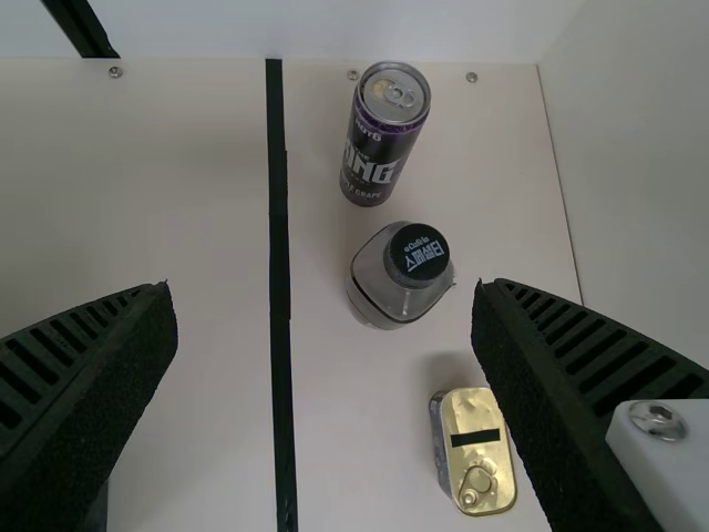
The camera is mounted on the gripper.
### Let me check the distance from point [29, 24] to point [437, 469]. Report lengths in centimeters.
57.3 cm.

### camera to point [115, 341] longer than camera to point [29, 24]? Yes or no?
No.

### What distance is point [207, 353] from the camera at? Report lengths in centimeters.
40.0 cm.

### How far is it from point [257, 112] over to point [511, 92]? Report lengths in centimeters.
29.5 cm.

